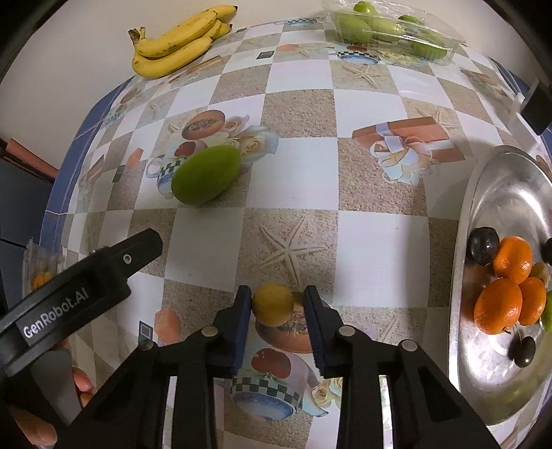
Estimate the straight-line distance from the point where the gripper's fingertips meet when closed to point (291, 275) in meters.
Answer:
0.016

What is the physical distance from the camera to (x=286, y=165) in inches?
5.89

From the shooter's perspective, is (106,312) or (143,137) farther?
(143,137)

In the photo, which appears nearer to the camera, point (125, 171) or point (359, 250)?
point (359, 250)

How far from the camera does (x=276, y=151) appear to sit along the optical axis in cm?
15.4

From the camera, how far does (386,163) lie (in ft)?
0.430

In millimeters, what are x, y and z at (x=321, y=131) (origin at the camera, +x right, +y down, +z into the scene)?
(37, -83, 149)

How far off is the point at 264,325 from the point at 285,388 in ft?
0.152

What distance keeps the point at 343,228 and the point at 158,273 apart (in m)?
0.149

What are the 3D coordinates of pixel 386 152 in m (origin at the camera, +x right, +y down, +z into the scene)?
(0.083, -0.063, 0.132)

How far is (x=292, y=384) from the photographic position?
113mm

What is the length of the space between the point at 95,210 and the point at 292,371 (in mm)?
298

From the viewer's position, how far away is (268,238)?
141 mm

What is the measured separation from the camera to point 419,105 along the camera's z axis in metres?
0.133

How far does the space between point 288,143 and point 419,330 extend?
0.537 ft

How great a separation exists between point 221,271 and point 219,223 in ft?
0.116

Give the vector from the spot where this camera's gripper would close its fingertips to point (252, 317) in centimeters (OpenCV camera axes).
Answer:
(-1.6, 1.6, 0.2)

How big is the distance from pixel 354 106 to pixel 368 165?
0.203 ft

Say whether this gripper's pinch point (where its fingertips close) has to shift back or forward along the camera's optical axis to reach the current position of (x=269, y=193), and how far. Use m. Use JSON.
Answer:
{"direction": "forward", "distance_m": 0.019}

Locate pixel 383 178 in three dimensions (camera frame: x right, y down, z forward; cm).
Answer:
(7.6, -4.1, 13.0)

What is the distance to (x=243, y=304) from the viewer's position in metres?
0.100

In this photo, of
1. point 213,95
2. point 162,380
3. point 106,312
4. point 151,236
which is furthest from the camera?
point 213,95

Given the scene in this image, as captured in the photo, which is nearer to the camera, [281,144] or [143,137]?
[281,144]

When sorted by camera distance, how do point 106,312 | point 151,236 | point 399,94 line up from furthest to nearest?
point 106,312
point 399,94
point 151,236

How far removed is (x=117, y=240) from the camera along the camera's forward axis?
0.181 m

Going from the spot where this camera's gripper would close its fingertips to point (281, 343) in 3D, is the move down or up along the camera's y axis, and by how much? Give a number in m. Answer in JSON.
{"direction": "down", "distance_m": 0.030}

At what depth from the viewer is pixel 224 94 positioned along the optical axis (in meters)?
0.187
